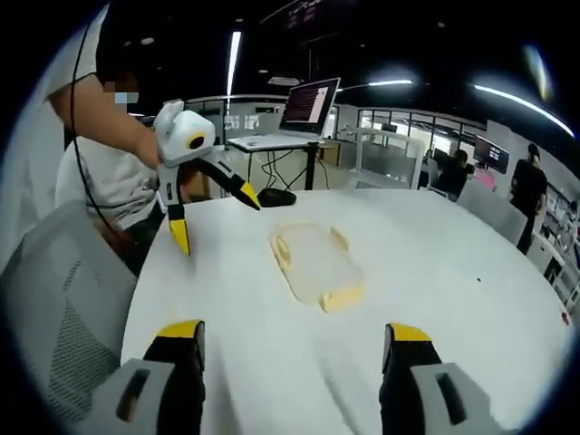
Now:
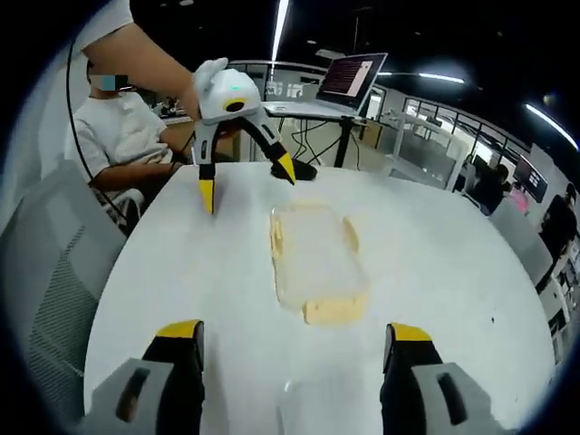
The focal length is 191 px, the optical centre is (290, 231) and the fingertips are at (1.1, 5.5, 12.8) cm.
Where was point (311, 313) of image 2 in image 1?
[327, 302]
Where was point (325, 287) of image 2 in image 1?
[331, 282]
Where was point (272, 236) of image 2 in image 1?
[276, 252]
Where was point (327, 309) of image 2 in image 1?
[338, 297]
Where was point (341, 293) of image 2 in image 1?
[345, 284]
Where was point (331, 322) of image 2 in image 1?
[343, 306]
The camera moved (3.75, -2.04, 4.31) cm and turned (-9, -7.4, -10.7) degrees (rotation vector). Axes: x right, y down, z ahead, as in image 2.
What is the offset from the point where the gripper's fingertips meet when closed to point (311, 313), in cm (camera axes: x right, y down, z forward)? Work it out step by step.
Match in image 1: (327, 302)
Lens distortion: small
Corrected for the turn = (327, 302) rotated by (9, 7.4, 10.7) degrees = (340, 279)
Parallax in y = 279 - 313 = -34 px
Pixels from centre = 279 - 231 = 48 px
Depth = (focal length * move down - pixels from centre * move ahead) / parallax = (191 * (-2.04) - 48 * 4.31) / (-34) = (-389.64 - 206.88) / (-34) = -596.52 / (-34) = 17.5 cm
Right of the camera ≈ 2.0 cm
Down from the camera ≈ 8.1 cm
From the fingertips = (right, down, depth) - fingertips = (2.0, 8.1, 17.5) - (1.1, 5.5, 12.8) = (0.9, 2.6, 4.7) cm
If I closed now, would that point be between the fingertips? no
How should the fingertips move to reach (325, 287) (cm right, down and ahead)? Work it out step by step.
Match in image 1: (331, 282)
Lens distortion: small
Corrected for the turn = (331, 282) rotated by (9, 7.4, 10.7) degrees = (348, 261)
Parallax in y = 261 - 287 = -26 px
Pixels from centre = 261 - 231 = 30 px
Depth = (focal length * move down - pixels from centre * move ahead) / parallax = (191 * (-2.04) - 30 * 4.31) / (-26) = (-389.64 - 129.3) / (-26) = -518.94 / (-26) = 20.0 cm
Right of the camera ≈ 3.8 cm
Down from the camera ≈ 6.2 cm
From the fingertips = (right, down, depth) - fingertips = (3.8, 6.2, 20.0) - (1.1, 5.5, 12.8) = (2.7, 0.7, 7.2) cm
If I closed now, would that point be between the fingertips? no
